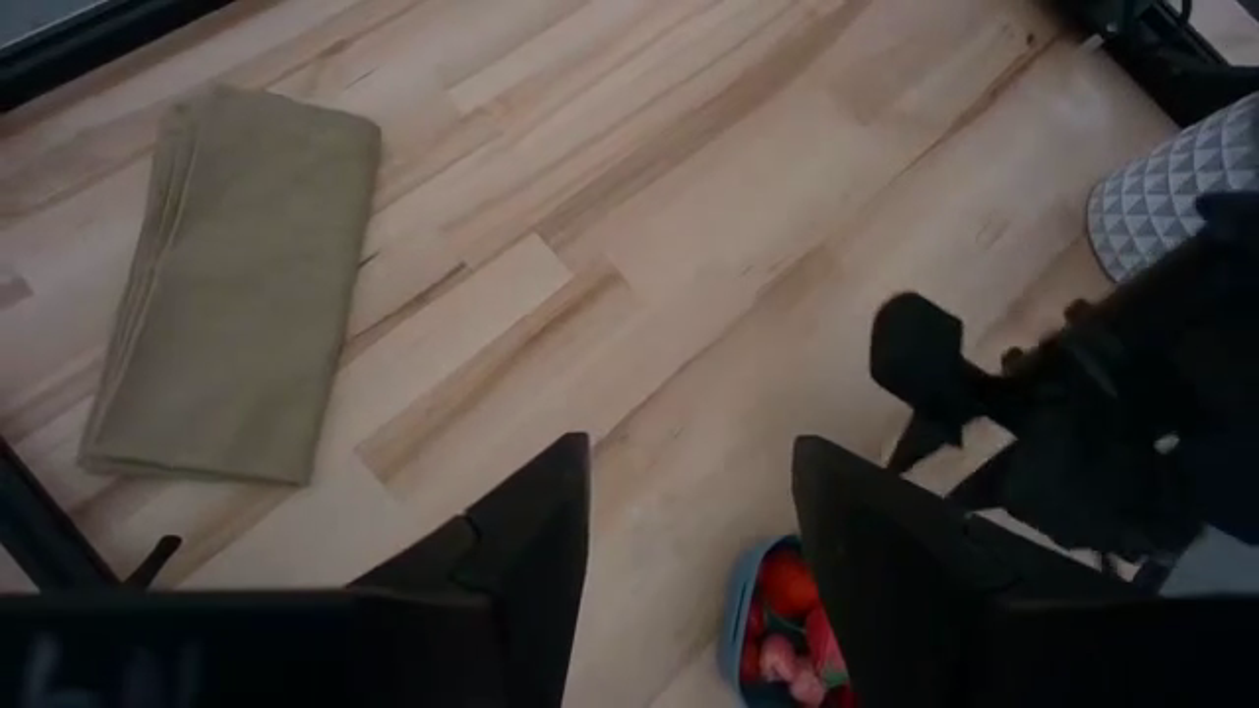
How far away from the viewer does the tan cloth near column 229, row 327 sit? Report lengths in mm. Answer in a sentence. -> The distance between the lens and the tan cloth near column 229, row 327 is 369 millimeters.
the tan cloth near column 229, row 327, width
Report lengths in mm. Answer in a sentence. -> The tan cloth near column 229, row 327 is approximately 121 millimeters in width.
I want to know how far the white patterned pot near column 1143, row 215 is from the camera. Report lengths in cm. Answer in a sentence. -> The distance from the camera to the white patterned pot near column 1143, row 215 is 48.0 centimeters.
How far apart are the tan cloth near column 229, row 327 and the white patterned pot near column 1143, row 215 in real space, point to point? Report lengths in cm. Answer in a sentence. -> The tan cloth near column 229, row 327 and the white patterned pot near column 1143, row 215 are 64.2 centimeters apart.
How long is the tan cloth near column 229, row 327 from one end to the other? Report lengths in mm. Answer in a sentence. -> At full length, the tan cloth near column 229, row 327 measures close to 234 millimeters.
